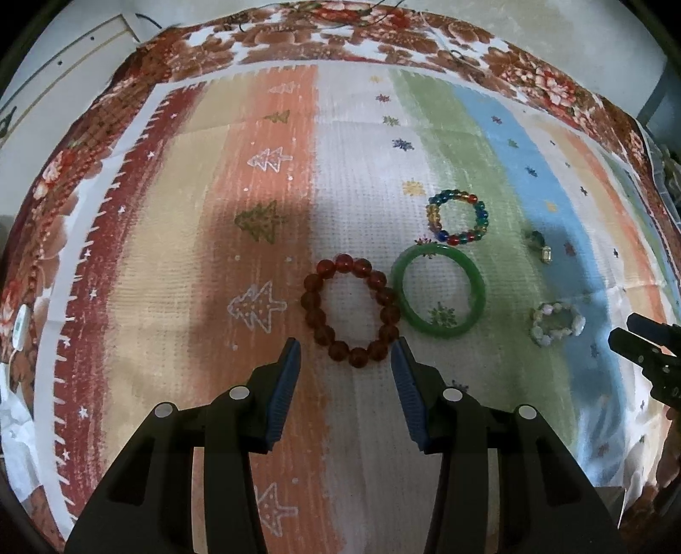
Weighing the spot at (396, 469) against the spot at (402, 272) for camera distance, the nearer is the spot at (396, 469).
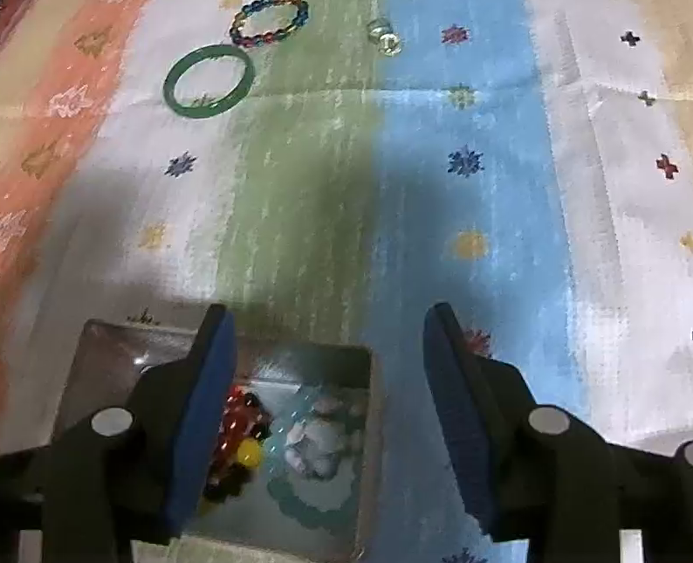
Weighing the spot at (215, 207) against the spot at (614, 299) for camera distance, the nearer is the spot at (614, 299).
